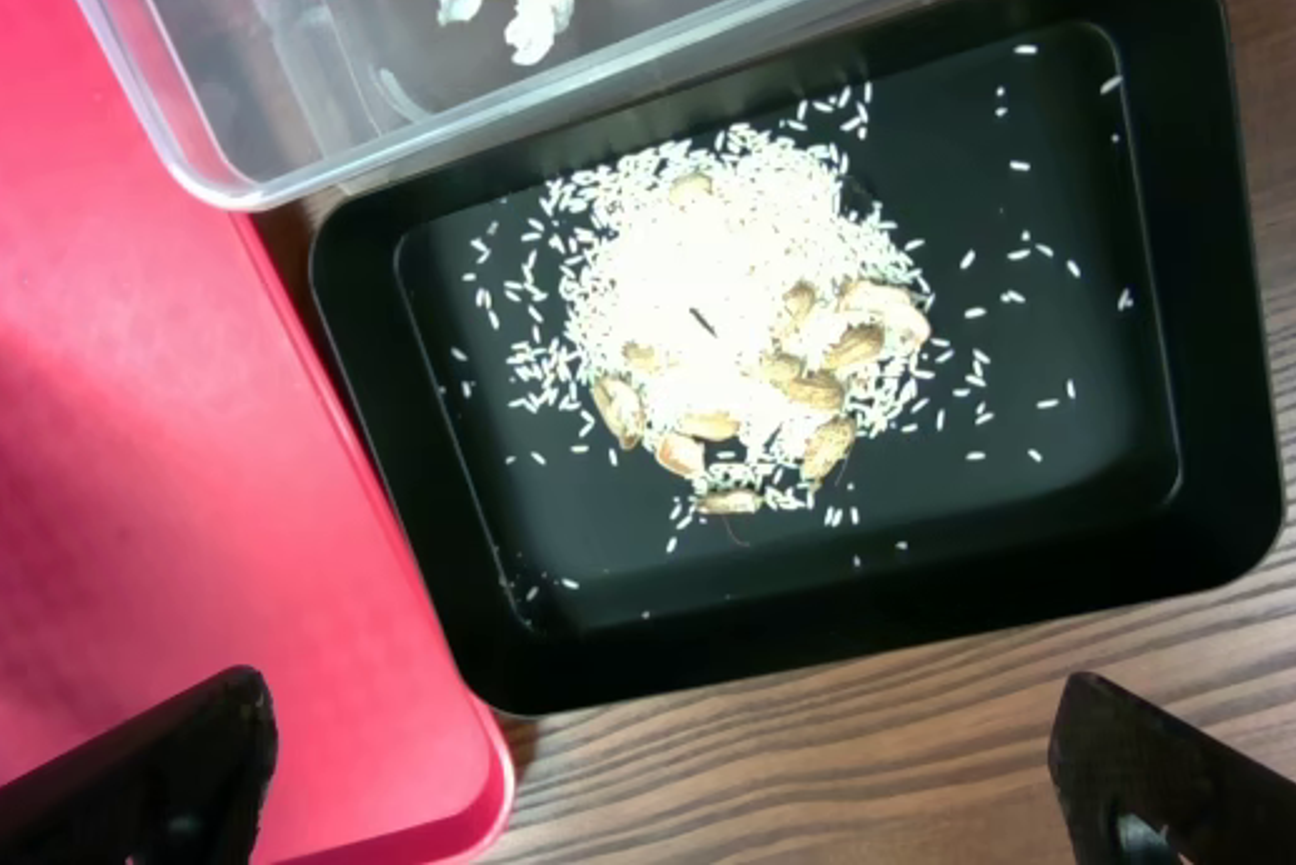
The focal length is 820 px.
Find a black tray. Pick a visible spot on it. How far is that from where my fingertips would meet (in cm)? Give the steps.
Where the fingertips would meet: pixel (659, 710), depth ≈ 9.5 cm
Black tray: pixel (1006, 540), depth ≈ 28.6 cm
Ahead = object depth - fingertip depth = 28.6 - 9.5 = 19.1 cm
Right of the fingertips ≈ 12.2 cm
Down from the fingertips ≈ 1.1 cm
Straight-line distance = sqrt(ahead^2 + right^2 + down^2) = sqrt(19.1^2 + 12.2^2 + 1.1^2) = 22.7 cm
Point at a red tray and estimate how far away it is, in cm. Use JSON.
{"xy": [131, 535], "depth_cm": 33.3}
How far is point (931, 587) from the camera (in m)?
0.289
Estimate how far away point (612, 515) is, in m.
0.303
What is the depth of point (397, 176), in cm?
27.6
